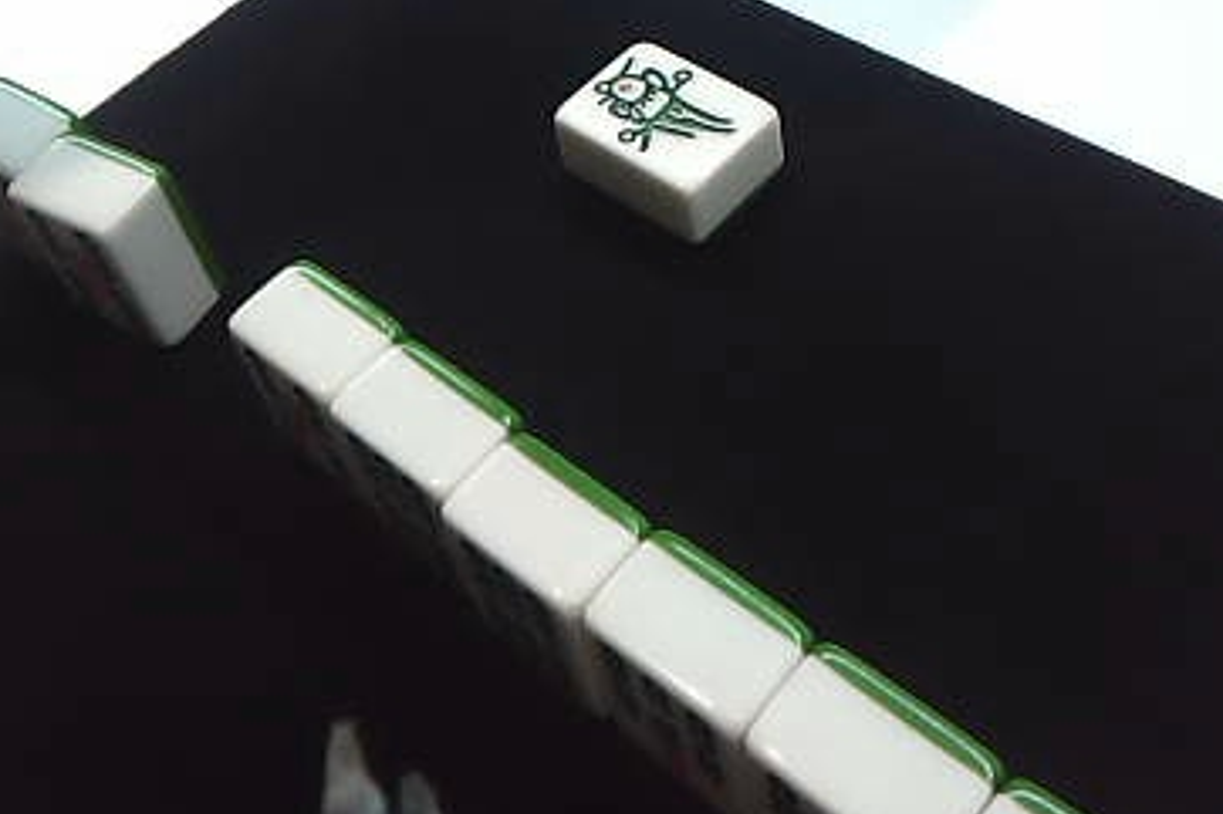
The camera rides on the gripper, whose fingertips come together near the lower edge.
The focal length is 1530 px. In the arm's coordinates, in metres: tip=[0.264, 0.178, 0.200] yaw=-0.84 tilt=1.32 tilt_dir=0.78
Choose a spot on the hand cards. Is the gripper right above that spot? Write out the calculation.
Hand cards: pixel (613, 619)
Where the gripper would land: below the picture
Gap right in the picture ≈ -0.001 m
Gap up in the picture ≈ 0.084 m
Picture right, in the arm's axes = (cos(yaw), sin(yaw)) = (cos(-0.84), sin(-0.84)) = (0.667, -0.745)
Picture up, in the arm's axes = (-sin(yaw), cos(yaw)) = (0.745, 0.667)
Move = gap right * picture right + gap up * picture up = -0.001 * (0.667, -0.745) + 0.084 * (0.745, 0.667) = (0.062, 0.057) m
Goal = tip + move = (0.264, 0.178) + (0.062, 0.057) = (0.326, 0.235) m
Length of the move = sqrt(0.062^2 + 0.057^2) = 0.084 m
Lined up (within 0.02 m)? 0.084 >= 0.02, so no
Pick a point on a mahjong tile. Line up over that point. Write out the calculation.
Mahjong tile: pixel (670, 130)
Where the gripper would land: below the picture
Gap right in the picture ≈ 0.012 m
Gap up in the picture ≈ 0.215 m
Picture right, in the arm's axes = (cos(yaw), sin(yaw)) = (cos(-0.84), sin(-0.84)) = (0.667, -0.745)
Picture up, in the arm's axes = (-sin(yaw), cos(yaw)) = (0.745, 0.667)
Move = gap right * picture right + gap up * picture up = 0.012 * (0.667, -0.745) + 0.215 * (0.745, 0.667) = (0.168, 0.134) m
Goal = tip + move = (0.264, 0.178) + (0.168, 0.134) = (0.432, 0.312) m
Length of the move = sqrt(0.168^2 + 0.134^2) = 0.215 m
Already lined up (within 0.02 m)? 0.215 >= 0.02, so no
